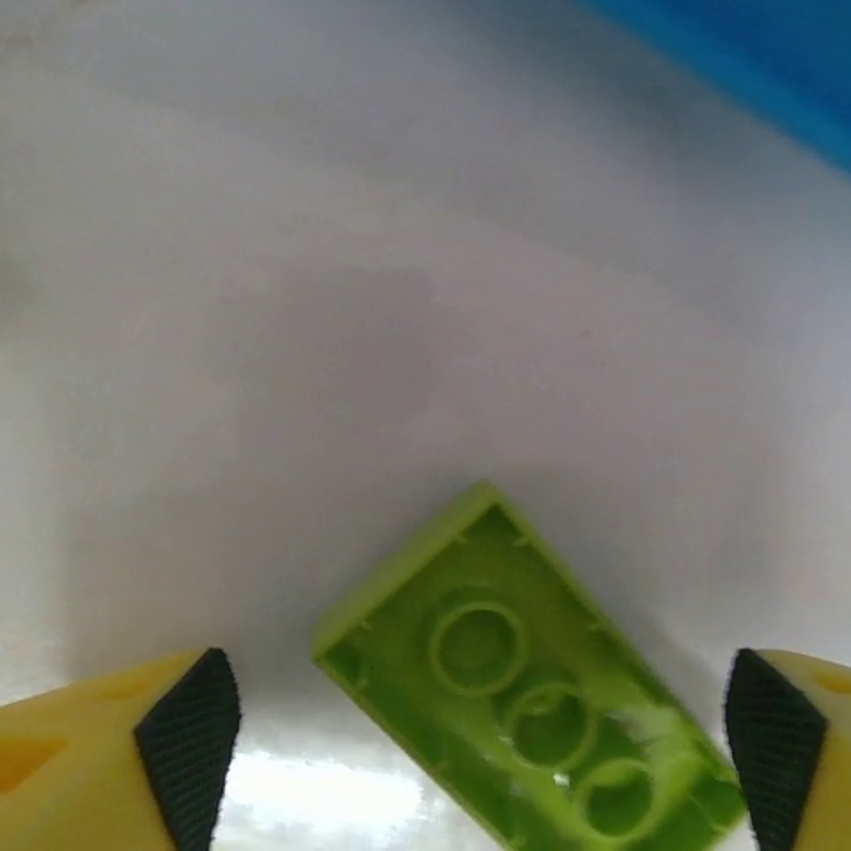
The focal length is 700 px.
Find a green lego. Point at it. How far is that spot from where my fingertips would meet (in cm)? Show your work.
Where the fingertips would meet: pixel (478, 683), depth ≈ 9.4 cm
Green lego: pixel (476, 651), depth ≈ 9.5 cm
Ahead = object depth - fingertip depth = 9.5 - 9.4 = 0.1 cm
Right of the fingertips ≈ 0.0 cm
Down from the fingertips ≈ -0.4 cm
Straight-line distance = sqrt(ahead^2 + right^2 + down^2) = sqrt(0.1^2 + 0.0^2 + (-0.4)^2) = 0.4 cm
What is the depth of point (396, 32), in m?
0.092
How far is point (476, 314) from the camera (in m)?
0.099
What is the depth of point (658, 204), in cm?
10.2
